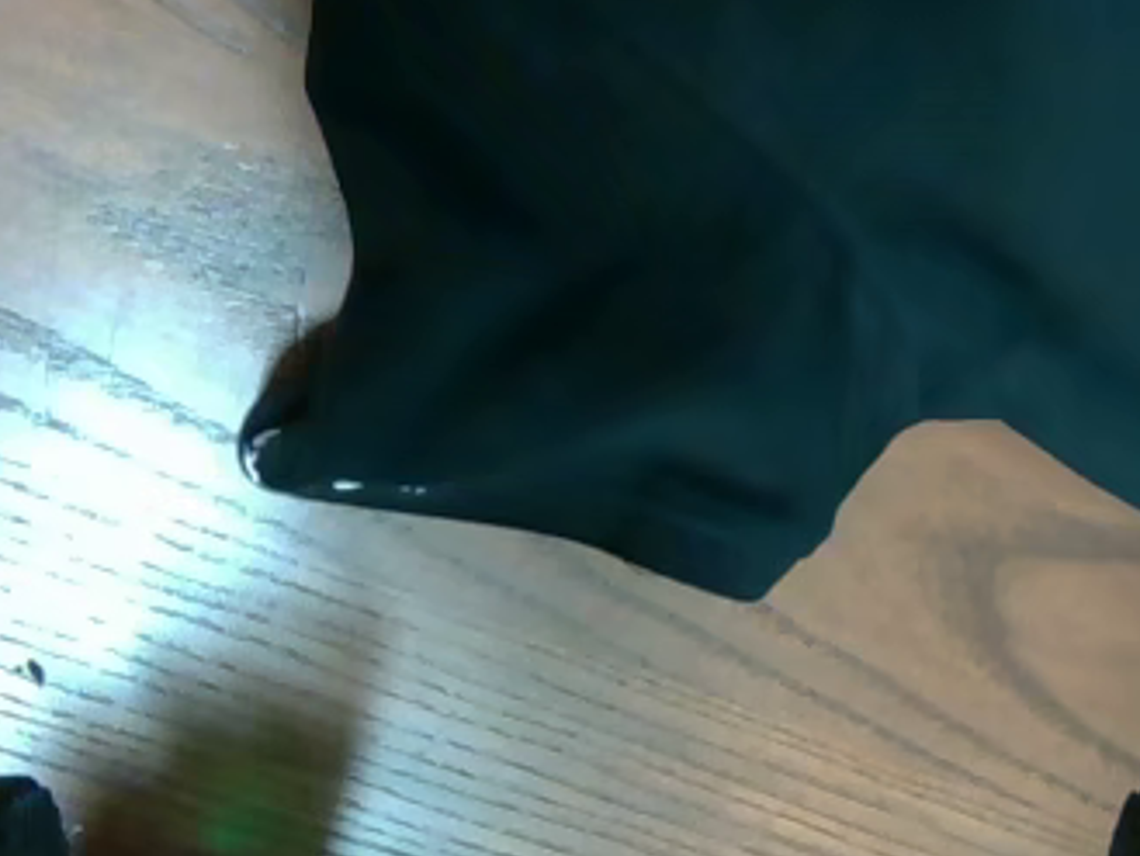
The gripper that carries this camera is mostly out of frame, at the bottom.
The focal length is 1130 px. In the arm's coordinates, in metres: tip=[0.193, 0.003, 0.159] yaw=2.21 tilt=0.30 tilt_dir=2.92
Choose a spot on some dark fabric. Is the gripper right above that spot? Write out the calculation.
Dark fabric: pixel (1127, 133)
Spot straight below the gripper: (426, 417)
Error right in the image ~ 0.174 m
Error up in the image ~ 0.059 m
Image right, in the arm's axes = (cos(yaw), sin(yaw)) = (cos(2.21), sin(2.21)) = (-0.597, 0.803)
Image up, in the arm's axes = (-sin(yaw), cos(yaw)) = (-0.803, -0.597)
Move = error right * image right + error up * image up = 0.174 * (-0.597, 0.803) + 0.059 * (-0.803, -0.597) = (-0.151, 0.104) m
Target = tip + move = (0.193, 0.003) + (-0.151, 0.104) = (0.042, 0.107) m
Length of the move = sqrt((-0.151)**2 + 0.104**2) = 0.183 m
Lined up (within 0.02 m)? 0.183 >= 0.02, so no
